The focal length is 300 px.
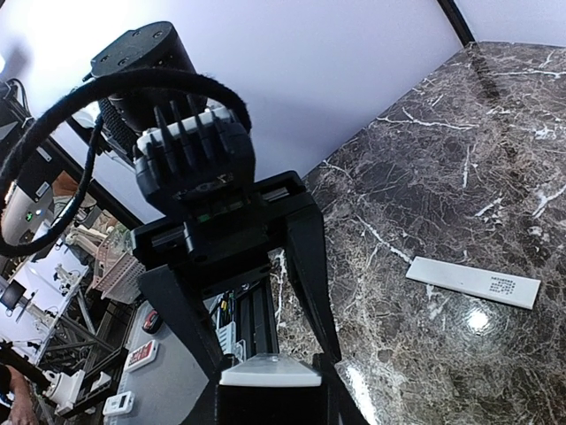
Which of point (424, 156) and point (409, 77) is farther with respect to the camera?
point (409, 77)

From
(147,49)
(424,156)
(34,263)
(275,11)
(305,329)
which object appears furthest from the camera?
(34,263)

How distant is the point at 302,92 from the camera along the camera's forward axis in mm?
656

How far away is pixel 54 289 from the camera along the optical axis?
300.6cm

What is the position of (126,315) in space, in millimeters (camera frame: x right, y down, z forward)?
(-1770, 1215, 3183)

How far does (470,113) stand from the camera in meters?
0.416

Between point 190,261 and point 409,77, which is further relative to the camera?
point 409,77

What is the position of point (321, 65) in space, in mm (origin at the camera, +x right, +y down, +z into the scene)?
(107, -339, 633)

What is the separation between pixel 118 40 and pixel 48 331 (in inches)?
130.26

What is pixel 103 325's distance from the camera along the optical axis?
3.148m

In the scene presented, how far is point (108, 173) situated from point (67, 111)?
755 millimetres

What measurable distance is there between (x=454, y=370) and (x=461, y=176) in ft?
0.833

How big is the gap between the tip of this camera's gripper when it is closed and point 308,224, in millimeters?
76

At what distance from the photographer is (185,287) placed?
6.02 inches

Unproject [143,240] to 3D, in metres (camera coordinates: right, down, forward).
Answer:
(-0.070, 0.014, 0.152)

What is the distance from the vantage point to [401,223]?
15.03 inches

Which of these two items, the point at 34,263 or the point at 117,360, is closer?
the point at 117,360

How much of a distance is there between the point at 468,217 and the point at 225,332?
0.404 meters

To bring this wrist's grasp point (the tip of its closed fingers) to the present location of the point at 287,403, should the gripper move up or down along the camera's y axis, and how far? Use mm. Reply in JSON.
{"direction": "up", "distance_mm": 17}

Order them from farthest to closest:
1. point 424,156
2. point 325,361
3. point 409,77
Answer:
1. point 409,77
2. point 424,156
3. point 325,361

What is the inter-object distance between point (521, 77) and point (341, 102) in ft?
1.325

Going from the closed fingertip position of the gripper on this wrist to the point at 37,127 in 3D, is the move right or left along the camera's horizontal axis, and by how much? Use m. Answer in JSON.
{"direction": "left", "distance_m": 0.066}

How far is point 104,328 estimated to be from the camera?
10.272 feet

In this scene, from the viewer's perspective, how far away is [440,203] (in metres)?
0.352

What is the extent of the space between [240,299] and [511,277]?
16.79 inches

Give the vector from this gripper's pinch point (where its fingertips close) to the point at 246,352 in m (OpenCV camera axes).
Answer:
(-0.042, 0.153, 0.321)

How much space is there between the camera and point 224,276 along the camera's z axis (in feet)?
0.598
